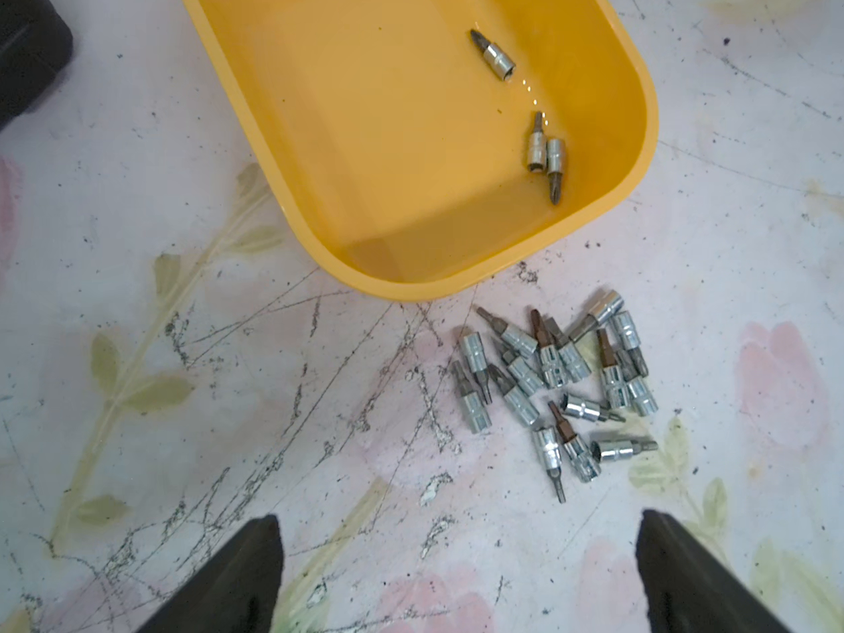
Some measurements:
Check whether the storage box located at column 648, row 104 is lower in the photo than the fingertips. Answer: No.
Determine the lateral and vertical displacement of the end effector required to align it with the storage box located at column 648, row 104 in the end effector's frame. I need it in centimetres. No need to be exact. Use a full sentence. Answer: The in-plane displacement from the gripper axis to the storage box located at column 648, row 104 amounts to 8 centimetres right and 7 centimetres up.
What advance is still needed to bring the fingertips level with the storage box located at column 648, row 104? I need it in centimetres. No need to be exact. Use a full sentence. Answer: The fingertips would come level with the storage box located at column 648, row 104 after a forward move of 14 centimetres.
